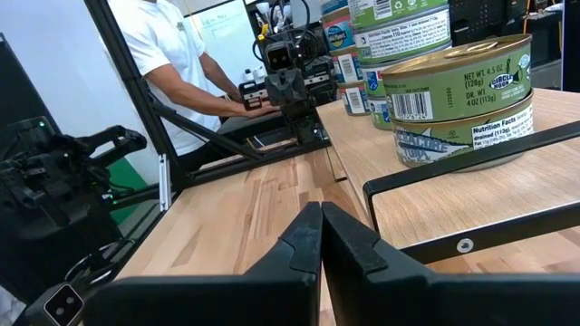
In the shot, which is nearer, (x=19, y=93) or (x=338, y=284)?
(x=338, y=284)

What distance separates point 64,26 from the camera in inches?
102.67

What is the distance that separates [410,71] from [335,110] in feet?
0.89

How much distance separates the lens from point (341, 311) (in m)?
0.08

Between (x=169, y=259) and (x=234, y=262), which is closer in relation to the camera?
(x=234, y=262)

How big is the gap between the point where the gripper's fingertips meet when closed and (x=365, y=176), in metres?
0.11

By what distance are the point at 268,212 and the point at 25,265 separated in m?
2.20

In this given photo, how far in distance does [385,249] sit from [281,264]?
2.5 cm

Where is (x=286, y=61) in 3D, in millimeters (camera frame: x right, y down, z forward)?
(-17, -201, 572)

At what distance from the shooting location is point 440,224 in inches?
5.52

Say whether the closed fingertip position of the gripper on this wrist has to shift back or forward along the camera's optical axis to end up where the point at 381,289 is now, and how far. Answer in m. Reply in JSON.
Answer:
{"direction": "back", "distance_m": 0.058}

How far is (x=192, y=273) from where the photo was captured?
1.375 ft

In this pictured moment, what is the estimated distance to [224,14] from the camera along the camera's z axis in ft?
11.06

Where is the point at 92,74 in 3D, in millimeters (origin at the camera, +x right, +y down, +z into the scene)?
(-1919, -847, 2746)

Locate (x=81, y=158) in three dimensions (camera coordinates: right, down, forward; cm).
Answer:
(-53.1, -1.3, 71.9)

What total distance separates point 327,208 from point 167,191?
28.06 inches

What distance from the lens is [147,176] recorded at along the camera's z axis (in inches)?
131.56

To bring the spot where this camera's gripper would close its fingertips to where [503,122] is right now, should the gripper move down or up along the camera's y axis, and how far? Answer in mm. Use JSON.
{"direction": "up", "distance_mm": 41}

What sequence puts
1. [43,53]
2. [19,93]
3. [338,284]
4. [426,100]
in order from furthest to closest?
1. [43,53]
2. [19,93]
3. [426,100]
4. [338,284]

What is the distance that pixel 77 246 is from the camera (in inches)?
84.60

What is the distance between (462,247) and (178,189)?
770mm

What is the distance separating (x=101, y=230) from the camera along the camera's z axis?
2.34 metres

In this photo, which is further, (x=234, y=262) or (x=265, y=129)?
(x=265, y=129)

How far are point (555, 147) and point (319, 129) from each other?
2.038 ft

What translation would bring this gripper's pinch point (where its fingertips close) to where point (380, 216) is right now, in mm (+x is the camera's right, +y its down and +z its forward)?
(36, 10, 51)

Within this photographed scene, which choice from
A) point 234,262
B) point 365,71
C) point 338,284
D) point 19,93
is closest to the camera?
point 338,284

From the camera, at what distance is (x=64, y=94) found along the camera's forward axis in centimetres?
273.1
